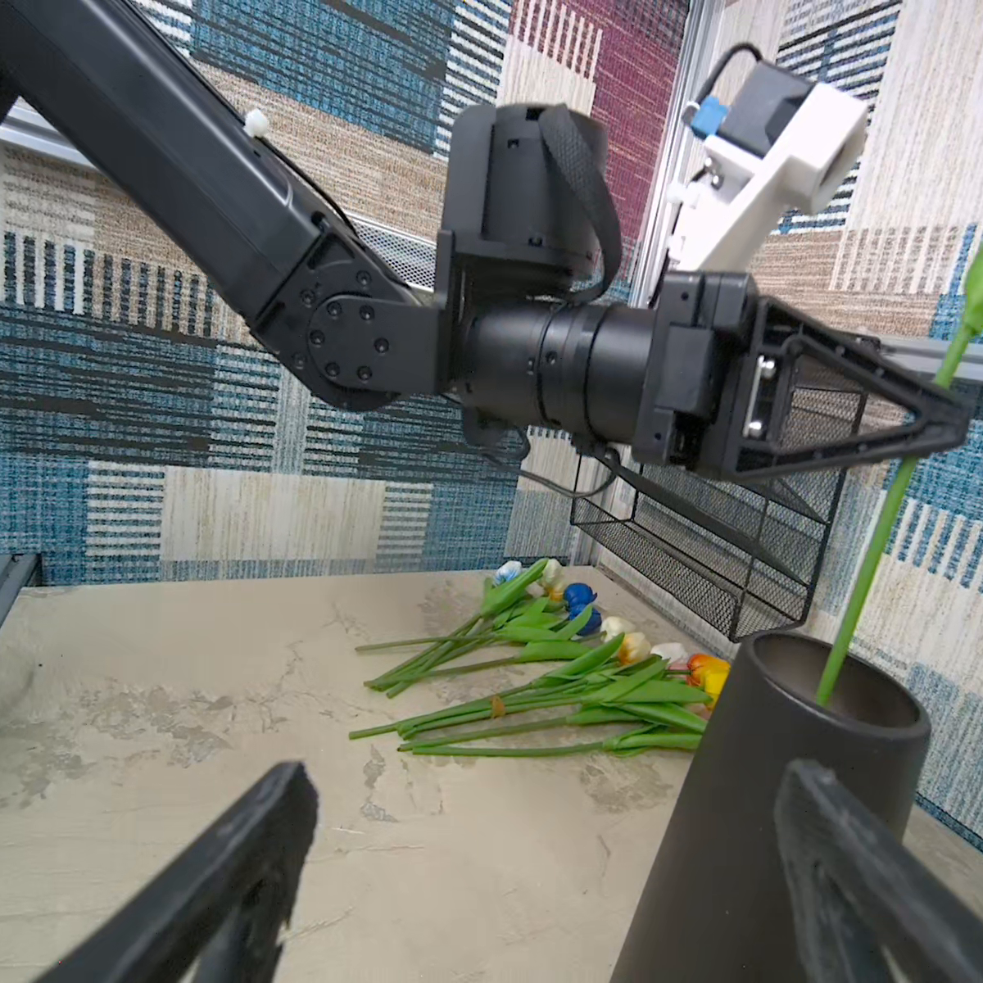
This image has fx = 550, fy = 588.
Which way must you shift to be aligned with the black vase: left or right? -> Right.
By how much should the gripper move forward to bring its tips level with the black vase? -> Roughly 6.1 centimeters.
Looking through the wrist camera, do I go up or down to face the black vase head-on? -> Down.
